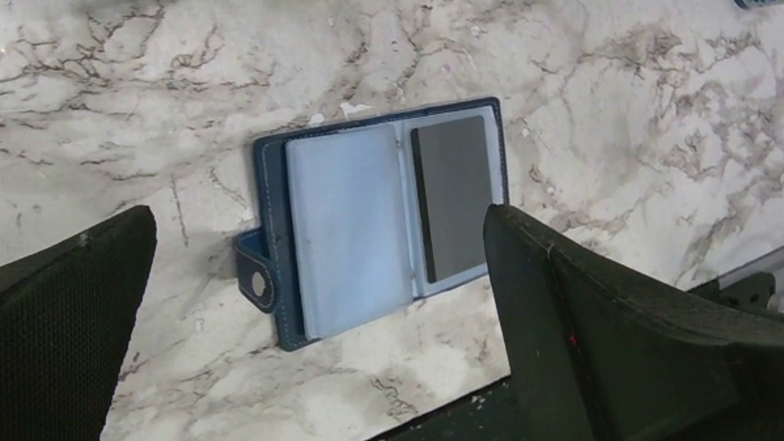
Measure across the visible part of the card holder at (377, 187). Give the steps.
Actual size ≈ 10.0 cm
Edges: (356, 121), (389, 312)
Size in the image = √((389 - 356)² + (312 - 121)²) = 194 px
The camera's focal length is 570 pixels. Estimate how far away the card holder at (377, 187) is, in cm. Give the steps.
Distance from the camera = focal length × actual size / size in the image = 570 × 10.0 / 194 = 29.4 cm
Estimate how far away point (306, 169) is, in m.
0.268
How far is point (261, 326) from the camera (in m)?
0.267
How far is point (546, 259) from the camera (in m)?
0.107
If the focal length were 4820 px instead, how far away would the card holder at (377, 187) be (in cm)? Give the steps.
Distance from the camera = focal length × actual size / size in the image = 4820 × 10.0 / 194 = 248.5 cm
